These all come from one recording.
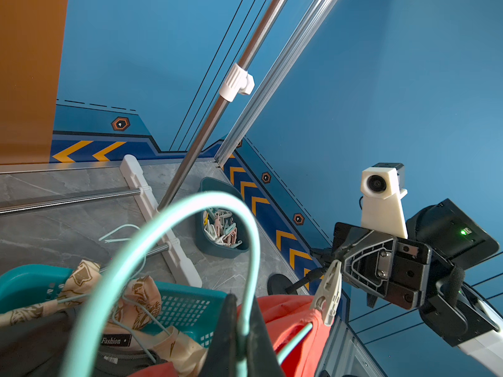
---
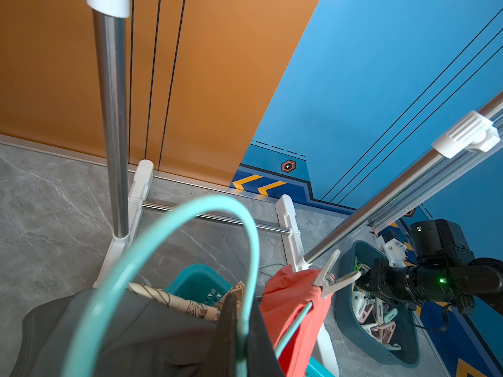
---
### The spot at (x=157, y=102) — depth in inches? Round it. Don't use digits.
Seventeen inches

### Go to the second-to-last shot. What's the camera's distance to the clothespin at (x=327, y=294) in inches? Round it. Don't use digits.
Eight inches

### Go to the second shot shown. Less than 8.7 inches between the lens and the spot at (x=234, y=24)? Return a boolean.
False

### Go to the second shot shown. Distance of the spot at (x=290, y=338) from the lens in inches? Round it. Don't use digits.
Six inches

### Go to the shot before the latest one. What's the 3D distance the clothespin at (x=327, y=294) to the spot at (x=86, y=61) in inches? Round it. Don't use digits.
Twenty-one inches

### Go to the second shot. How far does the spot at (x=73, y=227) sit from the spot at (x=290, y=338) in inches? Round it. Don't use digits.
Seventeen inches

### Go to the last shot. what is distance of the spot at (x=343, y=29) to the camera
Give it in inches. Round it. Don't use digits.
Fifteen inches

